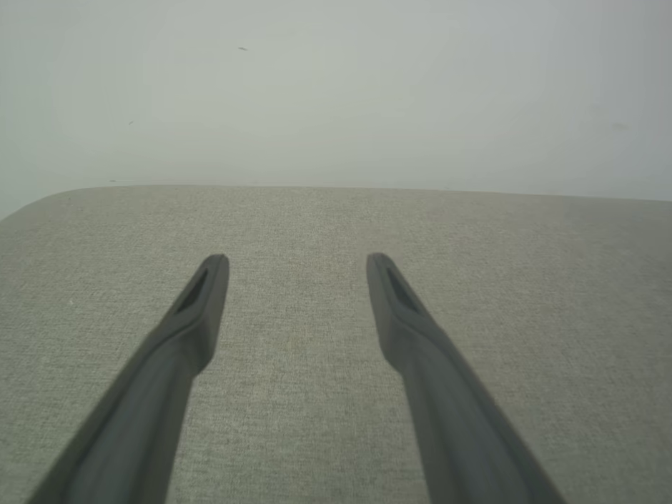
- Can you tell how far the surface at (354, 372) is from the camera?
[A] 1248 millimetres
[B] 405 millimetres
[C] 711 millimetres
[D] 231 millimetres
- [D] 231 millimetres
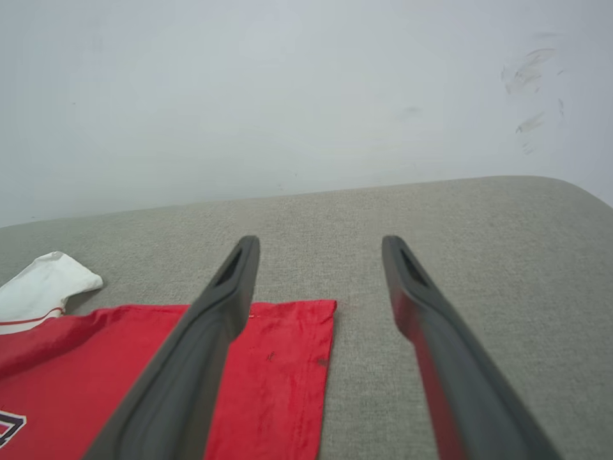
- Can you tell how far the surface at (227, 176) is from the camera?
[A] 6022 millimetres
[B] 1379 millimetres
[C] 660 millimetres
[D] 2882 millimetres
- [C] 660 millimetres
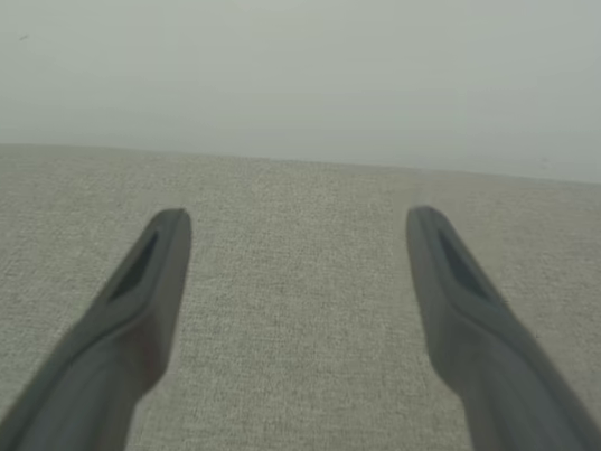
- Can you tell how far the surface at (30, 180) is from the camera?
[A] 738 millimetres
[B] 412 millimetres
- [B] 412 millimetres
